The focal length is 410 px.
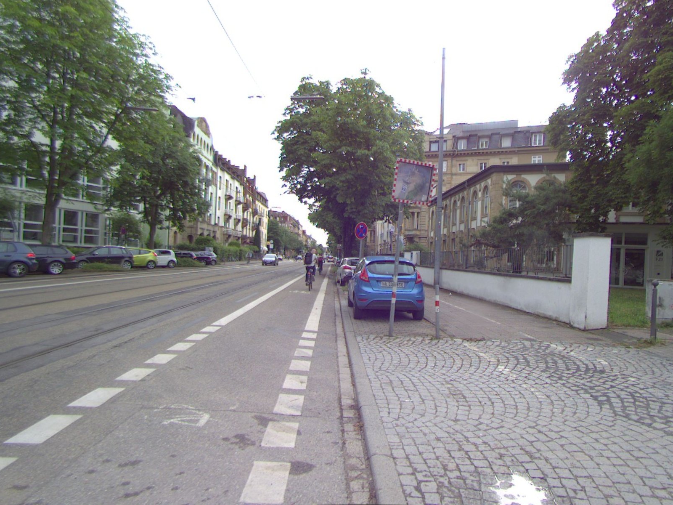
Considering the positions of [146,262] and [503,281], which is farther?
[146,262]

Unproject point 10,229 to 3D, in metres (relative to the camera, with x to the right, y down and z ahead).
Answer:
(-20.47, -1.36, 27.66)

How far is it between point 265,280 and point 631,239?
23395 millimetres

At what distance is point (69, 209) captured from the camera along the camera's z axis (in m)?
40.3

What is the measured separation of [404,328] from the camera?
8072mm

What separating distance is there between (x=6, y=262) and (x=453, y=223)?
31915mm

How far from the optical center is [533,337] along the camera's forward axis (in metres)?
7.19

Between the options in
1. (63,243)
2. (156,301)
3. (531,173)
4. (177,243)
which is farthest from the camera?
(177,243)

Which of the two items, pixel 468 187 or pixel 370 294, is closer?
pixel 370 294

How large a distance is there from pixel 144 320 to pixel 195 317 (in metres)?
0.91

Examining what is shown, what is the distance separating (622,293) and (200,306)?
15642 millimetres

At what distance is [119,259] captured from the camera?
25839 millimetres

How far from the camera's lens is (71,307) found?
907 centimetres

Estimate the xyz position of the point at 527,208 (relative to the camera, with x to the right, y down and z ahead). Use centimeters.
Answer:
(1035, -226, 2175)

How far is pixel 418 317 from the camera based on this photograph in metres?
9.71

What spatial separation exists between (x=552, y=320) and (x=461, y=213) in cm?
2820

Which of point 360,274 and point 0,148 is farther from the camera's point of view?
point 0,148

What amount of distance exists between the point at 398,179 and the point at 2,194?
29.7 m

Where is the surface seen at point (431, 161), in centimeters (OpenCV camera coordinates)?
(173, -158, 739)

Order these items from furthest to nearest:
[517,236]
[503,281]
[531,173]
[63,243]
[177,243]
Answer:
[177,243] → [63,243] → [531,173] → [517,236] → [503,281]

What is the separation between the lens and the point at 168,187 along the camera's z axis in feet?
119

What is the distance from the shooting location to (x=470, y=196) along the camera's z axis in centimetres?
3384

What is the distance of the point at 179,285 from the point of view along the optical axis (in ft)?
49.8
